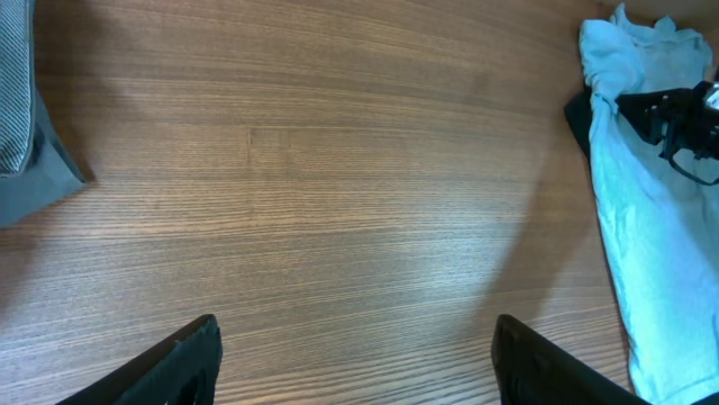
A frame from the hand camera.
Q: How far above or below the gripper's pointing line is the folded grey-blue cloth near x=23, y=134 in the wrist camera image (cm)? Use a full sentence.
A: In the gripper frame, the vertical correction needed to align with the folded grey-blue cloth near x=23, y=134 is 1 centimetre up.
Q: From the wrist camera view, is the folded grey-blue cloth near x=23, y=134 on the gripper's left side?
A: yes
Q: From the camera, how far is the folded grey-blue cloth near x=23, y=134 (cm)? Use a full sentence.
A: The folded grey-blue cloth near x=23, y=134 lies at roughly 24 centimetres from the camera.
